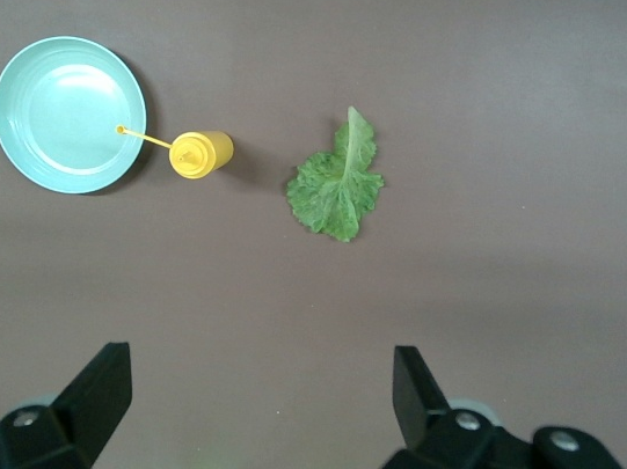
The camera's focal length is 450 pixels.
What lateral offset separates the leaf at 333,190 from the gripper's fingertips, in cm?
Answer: My estimate is 6.3cm to the right.
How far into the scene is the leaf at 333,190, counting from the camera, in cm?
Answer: It's 59.0cm away.
